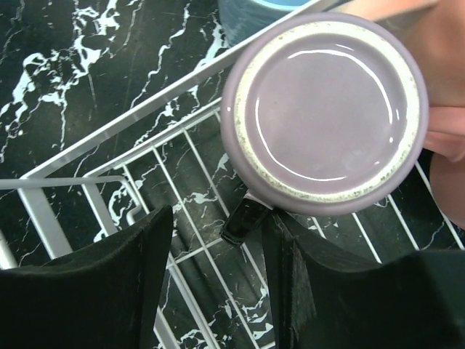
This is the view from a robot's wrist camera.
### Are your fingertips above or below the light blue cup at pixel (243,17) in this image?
below

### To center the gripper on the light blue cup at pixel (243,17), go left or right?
right

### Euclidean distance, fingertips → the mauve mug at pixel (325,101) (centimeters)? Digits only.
7.4

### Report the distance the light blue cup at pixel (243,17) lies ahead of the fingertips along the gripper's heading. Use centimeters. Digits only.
10.7

